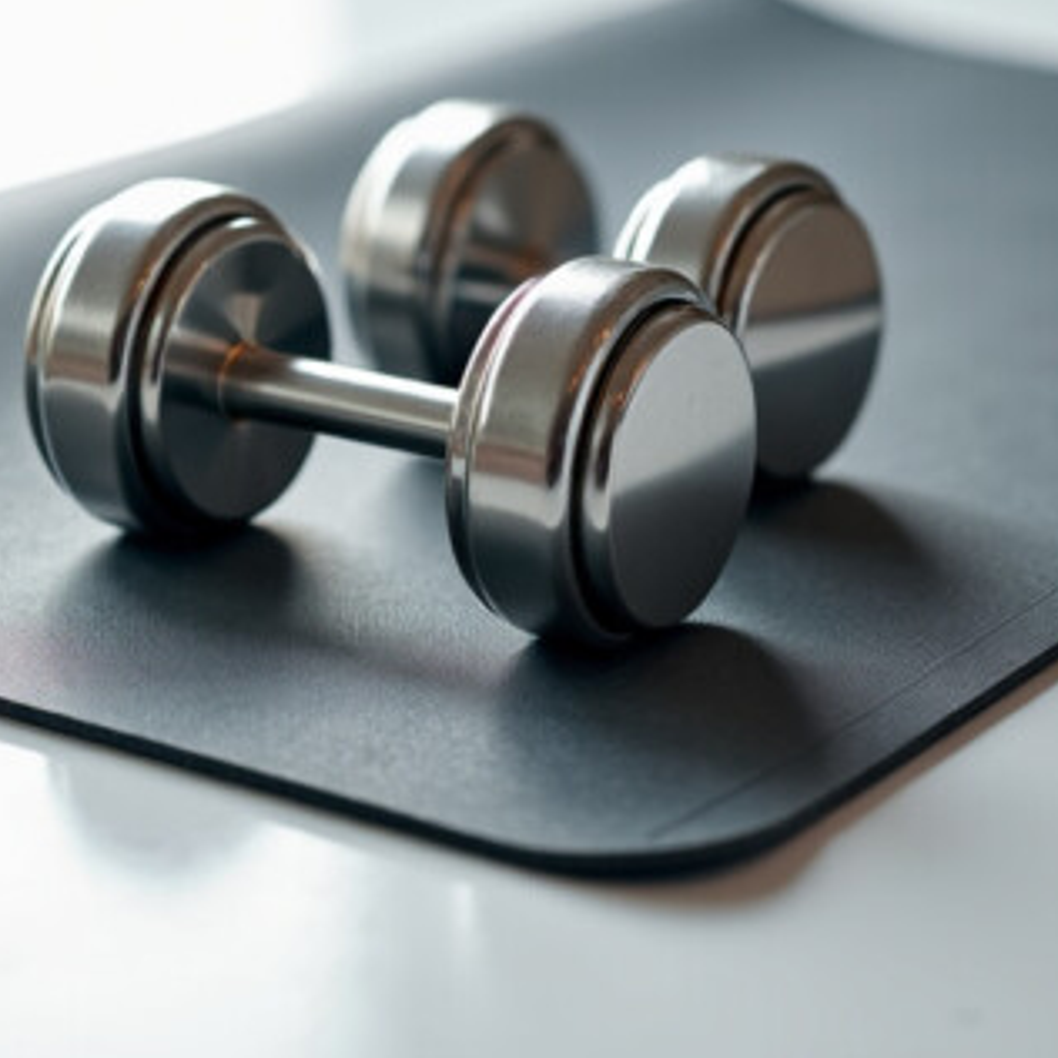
Quick check: how far is the metal rod near (336,400) from the dumbbell near (517,430), in inches? Number only.

3.4

